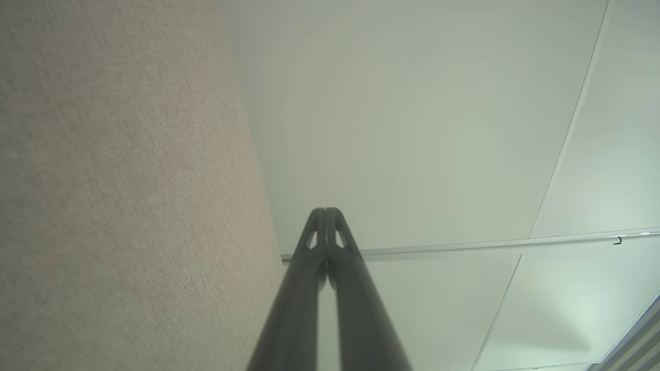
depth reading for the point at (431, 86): 66.6 centimeters
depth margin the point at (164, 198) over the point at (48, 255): 7.7 centimeters
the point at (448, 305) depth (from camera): 109.3 centimeters
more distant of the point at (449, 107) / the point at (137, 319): the point at (449, 107)
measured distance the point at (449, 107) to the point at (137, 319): 75.1 centimeters
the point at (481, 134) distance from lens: 69.3 centimeters
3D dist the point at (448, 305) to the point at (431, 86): 94.0 centimeters
